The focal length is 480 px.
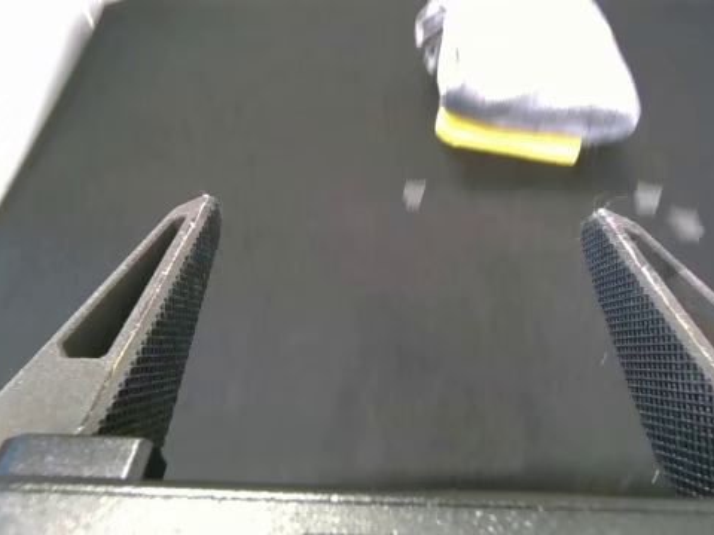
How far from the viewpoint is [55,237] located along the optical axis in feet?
1.282

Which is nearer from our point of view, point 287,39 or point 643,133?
point 643,133

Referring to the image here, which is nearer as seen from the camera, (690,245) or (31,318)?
(31,318)

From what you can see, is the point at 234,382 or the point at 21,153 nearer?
the point at 234,382

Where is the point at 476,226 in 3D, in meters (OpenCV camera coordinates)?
(0.101, -0.034, 0.406)

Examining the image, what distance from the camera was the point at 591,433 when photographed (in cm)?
30.4

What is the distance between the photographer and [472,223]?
0.407 meters

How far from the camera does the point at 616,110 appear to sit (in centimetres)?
41.1

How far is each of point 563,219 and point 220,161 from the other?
0.312m

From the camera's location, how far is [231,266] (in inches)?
14.85

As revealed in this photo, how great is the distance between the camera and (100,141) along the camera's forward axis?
0.465 metres

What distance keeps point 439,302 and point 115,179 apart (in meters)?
0.309

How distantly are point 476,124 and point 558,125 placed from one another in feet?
0.236

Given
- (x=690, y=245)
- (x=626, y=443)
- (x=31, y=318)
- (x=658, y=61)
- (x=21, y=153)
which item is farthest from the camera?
(x=658, y=61)

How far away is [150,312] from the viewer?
85 mm

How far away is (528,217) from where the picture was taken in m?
0.412

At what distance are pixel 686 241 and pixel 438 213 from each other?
8.13 inches

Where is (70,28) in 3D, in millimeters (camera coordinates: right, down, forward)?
(-336, -280, 556)

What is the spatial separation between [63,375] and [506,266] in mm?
349

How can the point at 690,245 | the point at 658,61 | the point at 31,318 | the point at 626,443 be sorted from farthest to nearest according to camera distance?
1. the point at 658,61
2. the point at 690,245
3. the point at 31,318
4. the point at 626,443

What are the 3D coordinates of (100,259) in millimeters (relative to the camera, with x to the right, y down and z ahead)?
(-203, -6, 378)

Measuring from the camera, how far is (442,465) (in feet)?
0.953

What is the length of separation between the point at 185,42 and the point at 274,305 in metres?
0.405
